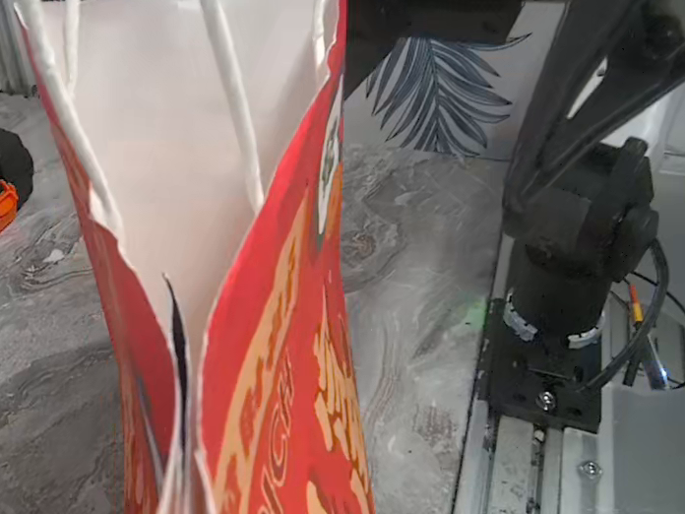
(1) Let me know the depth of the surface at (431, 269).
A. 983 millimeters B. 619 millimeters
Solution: B
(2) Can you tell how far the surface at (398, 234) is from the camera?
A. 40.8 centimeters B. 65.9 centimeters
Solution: B
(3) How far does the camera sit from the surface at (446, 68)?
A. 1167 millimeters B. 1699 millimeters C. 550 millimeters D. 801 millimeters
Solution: D
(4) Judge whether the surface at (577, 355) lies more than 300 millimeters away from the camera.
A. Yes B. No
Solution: A
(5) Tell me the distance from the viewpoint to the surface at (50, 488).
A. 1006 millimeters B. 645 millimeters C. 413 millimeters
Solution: C
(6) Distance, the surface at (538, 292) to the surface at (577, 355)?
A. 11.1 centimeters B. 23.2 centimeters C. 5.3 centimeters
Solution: C
